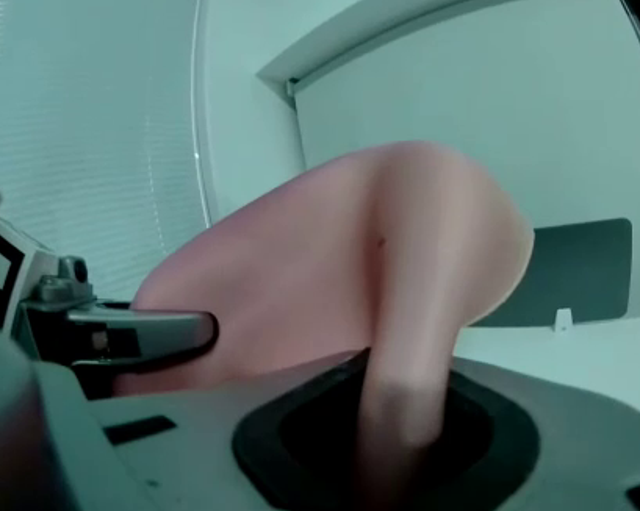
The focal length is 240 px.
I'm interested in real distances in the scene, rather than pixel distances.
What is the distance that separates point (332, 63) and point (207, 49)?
49.8cm

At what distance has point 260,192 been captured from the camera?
0.900 m

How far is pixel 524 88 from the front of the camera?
0.387m

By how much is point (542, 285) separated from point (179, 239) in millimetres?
985

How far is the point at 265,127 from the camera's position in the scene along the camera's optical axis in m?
0.921

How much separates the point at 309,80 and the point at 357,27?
31.8 centimetres

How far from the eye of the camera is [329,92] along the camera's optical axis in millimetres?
831

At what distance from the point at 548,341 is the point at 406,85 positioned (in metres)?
0.844

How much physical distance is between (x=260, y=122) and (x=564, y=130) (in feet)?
3.478

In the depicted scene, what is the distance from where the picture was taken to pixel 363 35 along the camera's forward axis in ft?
2.154

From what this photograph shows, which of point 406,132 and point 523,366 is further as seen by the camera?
point 406,132

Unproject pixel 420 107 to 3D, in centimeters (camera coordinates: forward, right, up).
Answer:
(60.9, 29.2, 47.1)

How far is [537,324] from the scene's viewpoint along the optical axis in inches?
15.42

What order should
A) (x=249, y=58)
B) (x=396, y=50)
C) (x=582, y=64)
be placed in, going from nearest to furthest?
(x=582, y=64) → (x=396, y=50) → (x=249, y=58)

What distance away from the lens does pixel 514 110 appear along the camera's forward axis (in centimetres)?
42.7

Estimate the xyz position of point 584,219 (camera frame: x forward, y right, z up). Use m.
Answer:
(0.367, 0.682, 0.083)

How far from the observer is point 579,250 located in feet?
0.961

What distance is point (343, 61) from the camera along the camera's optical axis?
0.755 metres

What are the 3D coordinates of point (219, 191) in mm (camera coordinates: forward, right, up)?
(797, -345, 209)

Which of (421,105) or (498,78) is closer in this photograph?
(498,78)

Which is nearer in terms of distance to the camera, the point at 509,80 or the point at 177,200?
the point at 509,80

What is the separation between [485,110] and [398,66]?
1.121 feet

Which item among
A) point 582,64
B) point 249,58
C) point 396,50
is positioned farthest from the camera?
point 249,58
